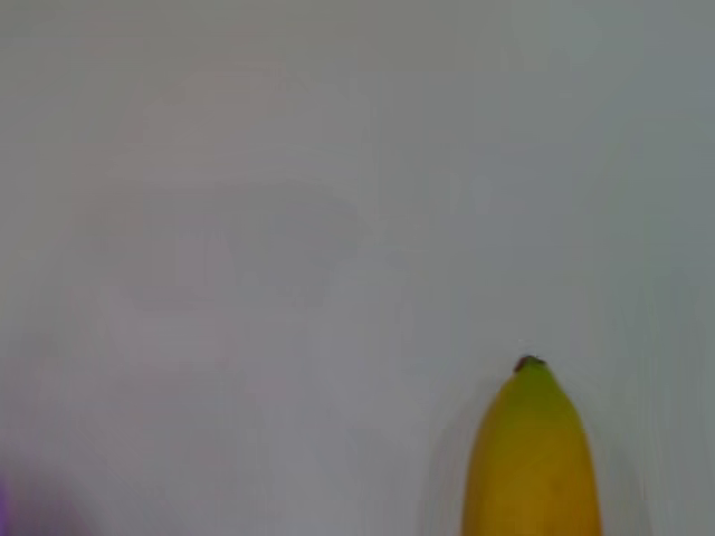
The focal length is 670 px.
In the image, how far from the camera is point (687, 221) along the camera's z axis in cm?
25.2

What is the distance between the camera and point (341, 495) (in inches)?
8.28

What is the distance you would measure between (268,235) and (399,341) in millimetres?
67

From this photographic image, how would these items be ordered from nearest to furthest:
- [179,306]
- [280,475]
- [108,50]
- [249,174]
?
1. [280,475]
2. [179,306]
3. [249,174]
4. [108,50]

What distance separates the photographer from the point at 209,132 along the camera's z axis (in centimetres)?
29.3

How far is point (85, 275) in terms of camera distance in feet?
0.838

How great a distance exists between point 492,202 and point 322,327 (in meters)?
0.083

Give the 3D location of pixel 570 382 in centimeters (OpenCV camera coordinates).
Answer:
(6.7, 3.7, 22.3)

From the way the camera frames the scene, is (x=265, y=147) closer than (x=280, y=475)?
No

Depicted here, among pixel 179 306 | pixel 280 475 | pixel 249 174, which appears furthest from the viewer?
pixel 249 174

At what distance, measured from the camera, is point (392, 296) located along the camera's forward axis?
24.2cm

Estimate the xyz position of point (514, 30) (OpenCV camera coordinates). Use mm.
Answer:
(69, -111, 316)

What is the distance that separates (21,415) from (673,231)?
238mm

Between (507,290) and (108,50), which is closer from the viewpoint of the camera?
(507,290)

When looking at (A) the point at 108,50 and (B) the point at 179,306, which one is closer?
(B) the point at 179,306

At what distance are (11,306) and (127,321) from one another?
45mm

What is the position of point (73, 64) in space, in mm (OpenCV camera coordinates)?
(-138, -97, 324)

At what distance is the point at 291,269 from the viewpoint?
25.1cm

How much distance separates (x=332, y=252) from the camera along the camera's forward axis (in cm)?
25.4

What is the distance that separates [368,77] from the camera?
305 mm

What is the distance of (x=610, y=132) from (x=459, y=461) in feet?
0.492

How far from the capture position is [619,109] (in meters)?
0.284

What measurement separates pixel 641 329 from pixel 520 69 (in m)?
0.132
